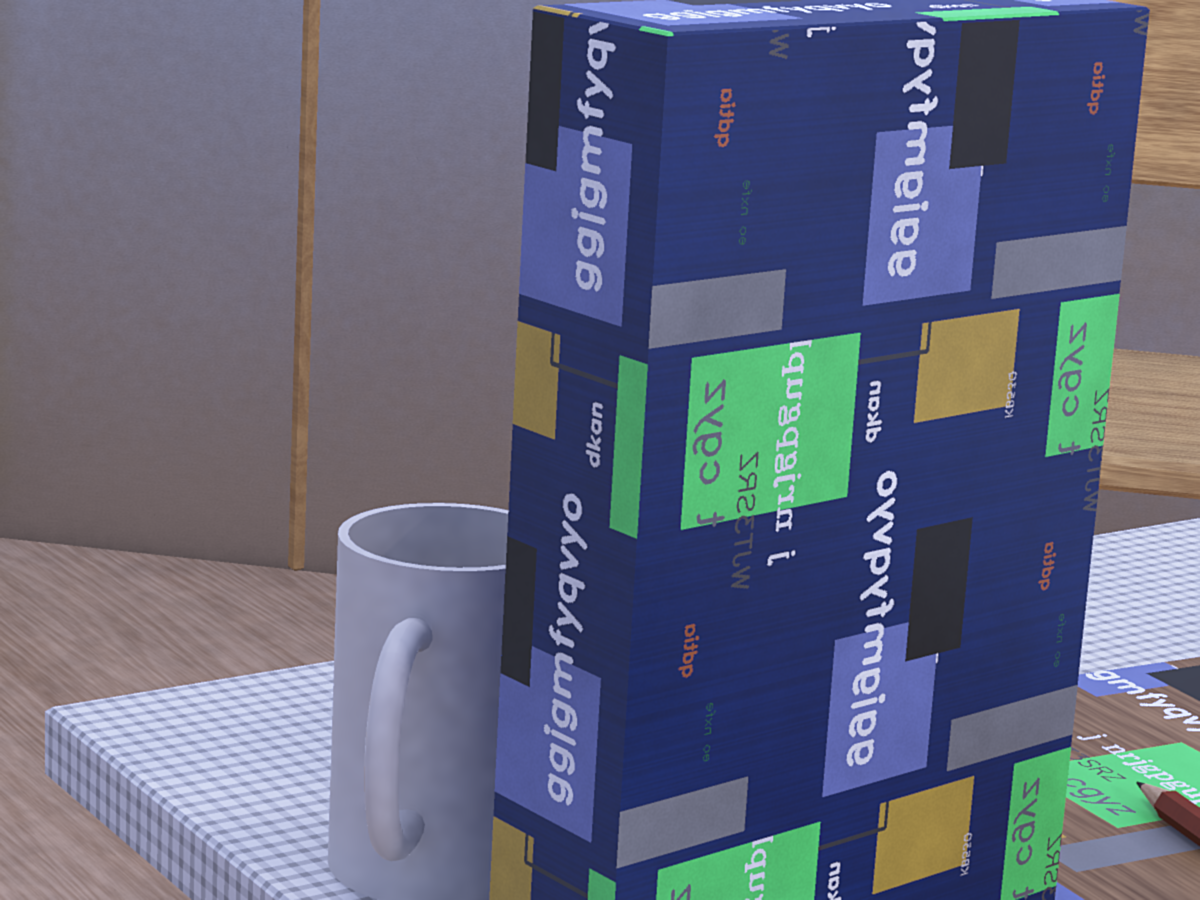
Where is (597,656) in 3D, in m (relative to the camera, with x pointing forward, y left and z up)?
(0.756, 0.001, -0.055)

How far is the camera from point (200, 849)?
91.6 cm

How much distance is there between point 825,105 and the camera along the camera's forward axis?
2.436 feet

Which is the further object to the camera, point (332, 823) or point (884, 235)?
point (332, 823)

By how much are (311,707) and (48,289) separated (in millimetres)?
2467

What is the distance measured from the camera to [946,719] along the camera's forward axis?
836 millimetres

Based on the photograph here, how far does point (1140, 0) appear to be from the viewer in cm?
269.0

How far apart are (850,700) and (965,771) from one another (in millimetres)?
61

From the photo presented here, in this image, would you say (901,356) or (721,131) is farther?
(901,356)

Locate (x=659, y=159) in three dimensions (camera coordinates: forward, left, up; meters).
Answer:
(0.710, -0.015, 0.072)

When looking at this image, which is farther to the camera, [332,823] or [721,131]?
[332,823]

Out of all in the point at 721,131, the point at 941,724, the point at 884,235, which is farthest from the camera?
the point at 941,724

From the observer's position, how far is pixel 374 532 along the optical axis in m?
0.894

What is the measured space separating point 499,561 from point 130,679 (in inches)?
87.37

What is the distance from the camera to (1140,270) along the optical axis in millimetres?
3182

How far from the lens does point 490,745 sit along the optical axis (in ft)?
2.822

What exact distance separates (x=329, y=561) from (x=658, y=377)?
2739 millimetres

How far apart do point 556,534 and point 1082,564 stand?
0.185m

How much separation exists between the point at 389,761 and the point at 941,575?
0.548 feet

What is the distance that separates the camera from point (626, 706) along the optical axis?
0.749 metres

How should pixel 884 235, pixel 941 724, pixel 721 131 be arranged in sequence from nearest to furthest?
pixel 721 131
pixel 884 235
pixel 941 724

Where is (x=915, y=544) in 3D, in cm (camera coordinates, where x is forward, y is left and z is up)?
(80.8, -8.9, -2.7)

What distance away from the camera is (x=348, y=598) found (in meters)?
0.861
